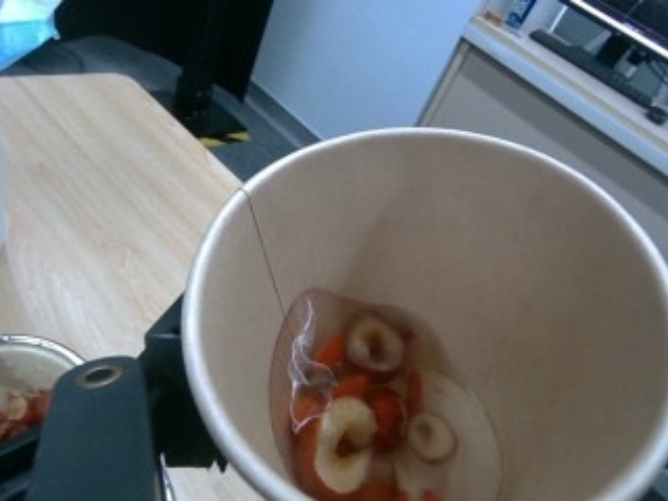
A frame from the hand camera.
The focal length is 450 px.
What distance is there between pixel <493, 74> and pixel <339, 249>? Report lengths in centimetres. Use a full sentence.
The real-world distance between pixel <493, 74> and pixel <339, 249> is approximately 140.6 centimetres.
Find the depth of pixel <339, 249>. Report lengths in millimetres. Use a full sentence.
The depth of pixel <339, 249> is 115 millimetres.
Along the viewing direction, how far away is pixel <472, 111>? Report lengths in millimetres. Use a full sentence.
Pixel <472, 111> appears at a camera distance of 1407 millimetres.
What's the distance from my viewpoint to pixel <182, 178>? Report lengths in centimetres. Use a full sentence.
The camera is separated from pixel <182, 178> by 54.0 centimetres.
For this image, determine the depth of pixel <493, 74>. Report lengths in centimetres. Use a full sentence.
The distance between the lens and pixel <493, 74> is 132.5 centimetres.
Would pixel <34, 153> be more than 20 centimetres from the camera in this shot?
Yes.
